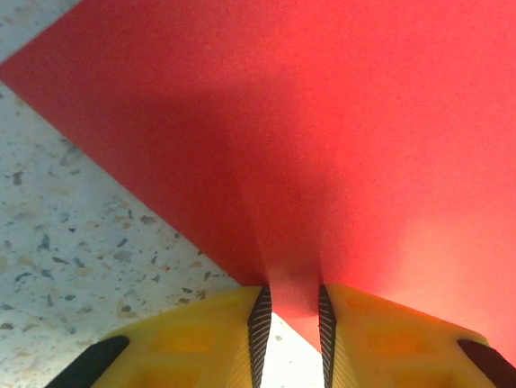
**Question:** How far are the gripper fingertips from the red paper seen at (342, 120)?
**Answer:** 0.049 meters

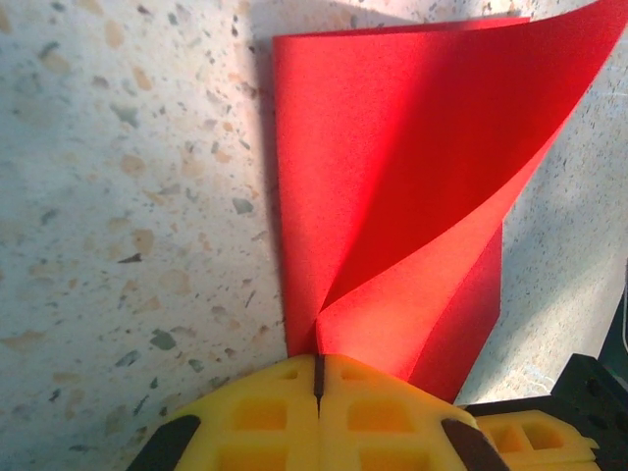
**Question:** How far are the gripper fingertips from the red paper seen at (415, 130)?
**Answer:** 0.062 meters

